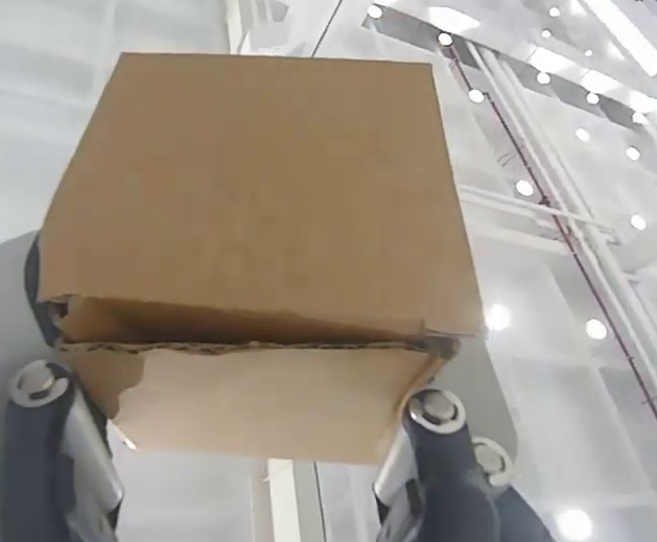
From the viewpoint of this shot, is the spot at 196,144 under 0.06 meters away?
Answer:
no
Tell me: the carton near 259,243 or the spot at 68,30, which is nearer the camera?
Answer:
the carton near 259,243
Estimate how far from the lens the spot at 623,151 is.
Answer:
8.02 meters
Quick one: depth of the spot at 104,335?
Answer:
0.09 meters
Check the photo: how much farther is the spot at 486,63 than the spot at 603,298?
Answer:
1.39 meters
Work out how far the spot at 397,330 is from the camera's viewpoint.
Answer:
0.08 meters
